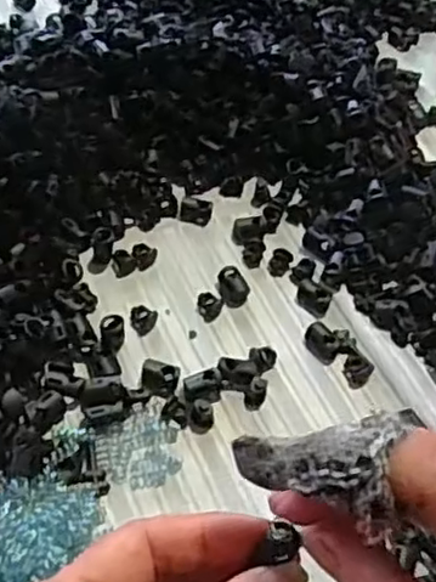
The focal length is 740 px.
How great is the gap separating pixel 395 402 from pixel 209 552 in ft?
0.595

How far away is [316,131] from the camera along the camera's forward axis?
48.3cm

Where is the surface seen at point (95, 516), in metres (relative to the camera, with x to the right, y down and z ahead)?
(-0.055, 0.100, 0.329)

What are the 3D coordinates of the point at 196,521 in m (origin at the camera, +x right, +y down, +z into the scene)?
(-0.007, 0.076, 0.247)

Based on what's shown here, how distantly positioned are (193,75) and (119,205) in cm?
10.4

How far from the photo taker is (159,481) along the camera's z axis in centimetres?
35.4

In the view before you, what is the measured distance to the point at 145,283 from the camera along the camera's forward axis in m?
0.423

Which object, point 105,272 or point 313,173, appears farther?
point 313,173

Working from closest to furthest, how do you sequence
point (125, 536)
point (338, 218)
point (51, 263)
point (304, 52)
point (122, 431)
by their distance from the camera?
point (125, 536), point (122, 431), point (51, 263), point (338, 218), point (304, 52)

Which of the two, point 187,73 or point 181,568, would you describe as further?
point 187,73

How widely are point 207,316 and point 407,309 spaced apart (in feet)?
0.369

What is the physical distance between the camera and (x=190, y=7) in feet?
1.851

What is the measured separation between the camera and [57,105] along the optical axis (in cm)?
43.5

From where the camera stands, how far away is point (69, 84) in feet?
1.453

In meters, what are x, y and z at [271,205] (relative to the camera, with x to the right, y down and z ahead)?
(0.033, -0.054, 0.468)

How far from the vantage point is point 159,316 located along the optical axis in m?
0.410

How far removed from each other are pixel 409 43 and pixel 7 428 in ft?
1.517

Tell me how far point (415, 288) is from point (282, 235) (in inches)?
3.34

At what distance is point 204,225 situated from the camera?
1.506ft

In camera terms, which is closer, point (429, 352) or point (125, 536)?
point (125, 536)

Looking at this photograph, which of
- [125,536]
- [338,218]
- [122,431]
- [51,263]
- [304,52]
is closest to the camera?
[125,536]

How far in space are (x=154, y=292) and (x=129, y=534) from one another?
0.642ft

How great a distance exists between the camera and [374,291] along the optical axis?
0.432 meters
